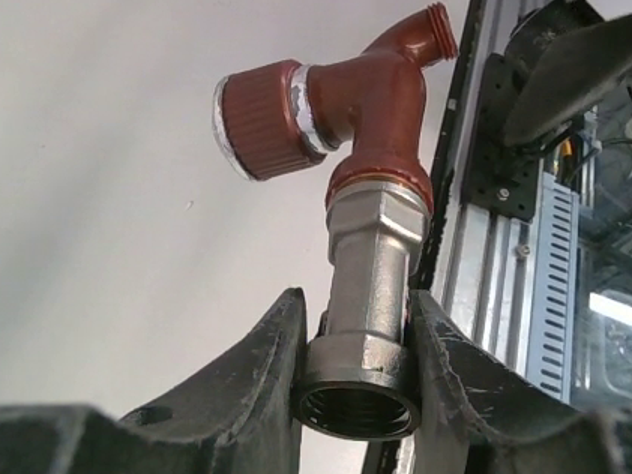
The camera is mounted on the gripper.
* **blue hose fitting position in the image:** Not in view.
* **fitting (x, y):** (370, 276)
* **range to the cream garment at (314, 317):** No cream garment in view.
